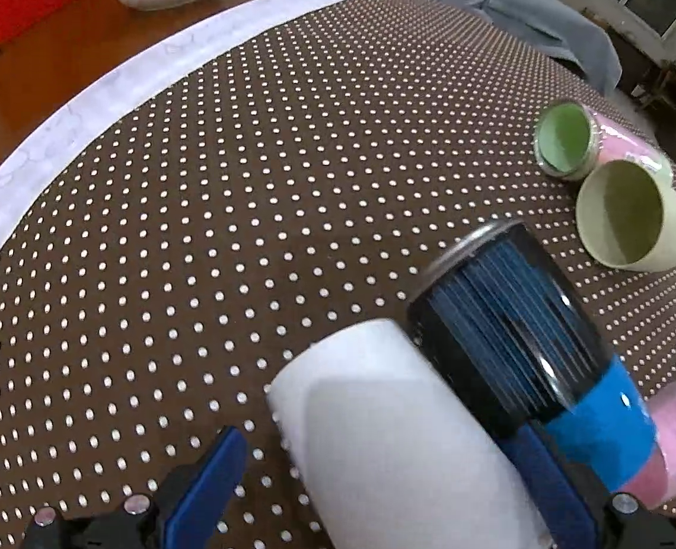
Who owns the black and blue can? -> I can't tell from the photo who owns it.
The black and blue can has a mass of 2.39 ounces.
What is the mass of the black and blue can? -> 2.39 ounces
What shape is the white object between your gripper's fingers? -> Roughly cylindrical
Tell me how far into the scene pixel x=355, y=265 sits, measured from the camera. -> From the lens, pixel x=355, y=265 is about 206 millimetres away.
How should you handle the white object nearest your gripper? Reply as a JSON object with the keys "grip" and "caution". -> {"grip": "close the fingers gently on its opposite sides", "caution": "avoid knocking the can lying beside it"}
